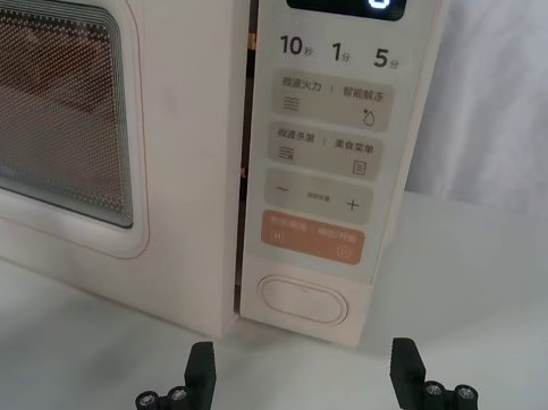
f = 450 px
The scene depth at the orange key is 0.25 m.
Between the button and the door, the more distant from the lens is the button.
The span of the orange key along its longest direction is 0.06 m.
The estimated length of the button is 0.06 m.
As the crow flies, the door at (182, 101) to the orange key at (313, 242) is 0.10 m.
